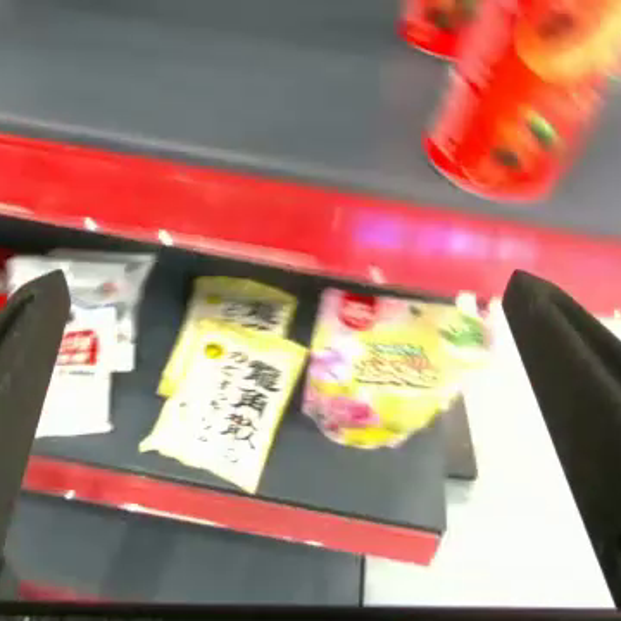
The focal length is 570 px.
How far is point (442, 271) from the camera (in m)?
0.283
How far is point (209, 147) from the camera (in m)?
0.280
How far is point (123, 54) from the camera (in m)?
0.341
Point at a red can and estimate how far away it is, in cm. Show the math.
Position in the image: (549, 49)
Edges: (468, 34), (596, 113)
Size in the image = sqrt((596 - 468)^2 + (113 - 34)^2) = 150 px
True size: about 6.4 cm
Depth = focal length * true size / size in the image = 570 * 6.4 / 150 = 24.3 cm
